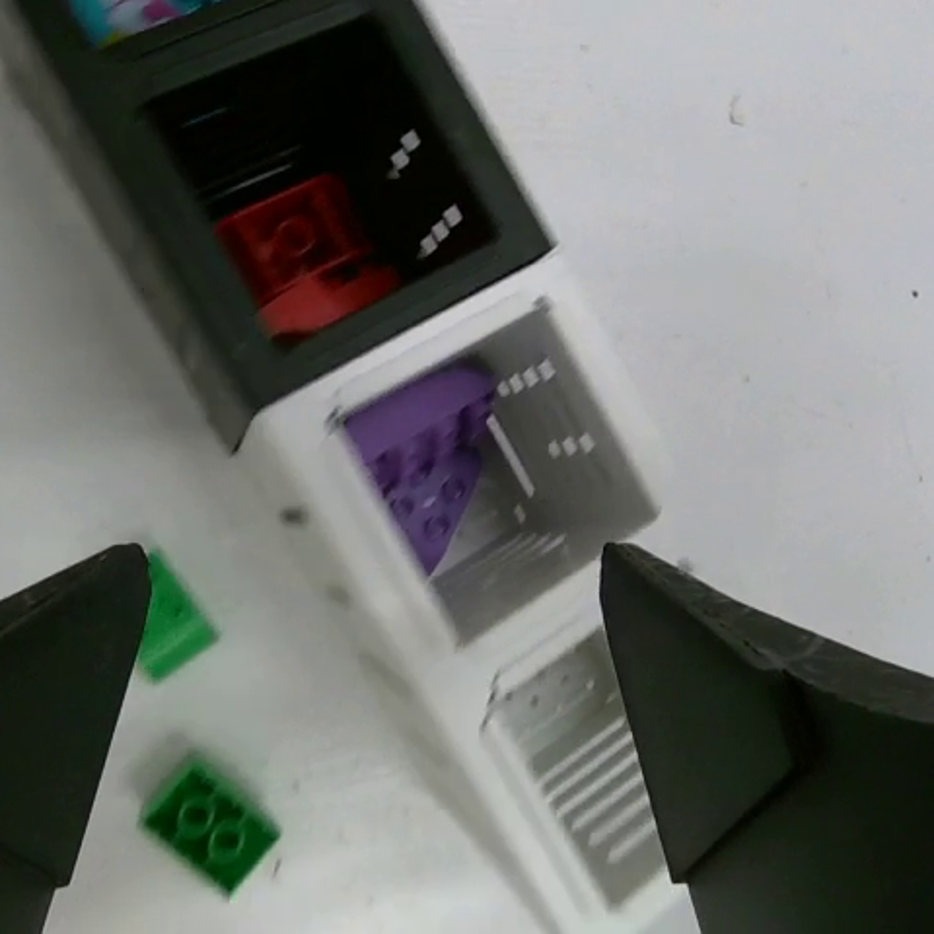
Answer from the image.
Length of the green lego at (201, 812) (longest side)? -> 1.9in
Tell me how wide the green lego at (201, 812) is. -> 1.3in
